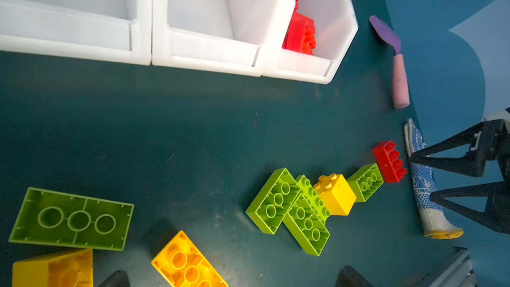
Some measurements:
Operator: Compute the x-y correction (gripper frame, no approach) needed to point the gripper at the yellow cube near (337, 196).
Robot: right: 13.5 centimetres; down: 6.4 centimetres
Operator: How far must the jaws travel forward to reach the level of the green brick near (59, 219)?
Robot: 4.9 centimetres
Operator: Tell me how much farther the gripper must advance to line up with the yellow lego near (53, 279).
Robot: 2.3 centimetres
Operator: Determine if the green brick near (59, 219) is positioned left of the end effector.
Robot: yep
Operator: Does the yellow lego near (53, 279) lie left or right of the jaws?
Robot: left
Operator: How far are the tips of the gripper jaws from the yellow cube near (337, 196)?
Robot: 20.8 centimetres
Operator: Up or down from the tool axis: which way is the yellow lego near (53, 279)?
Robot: down
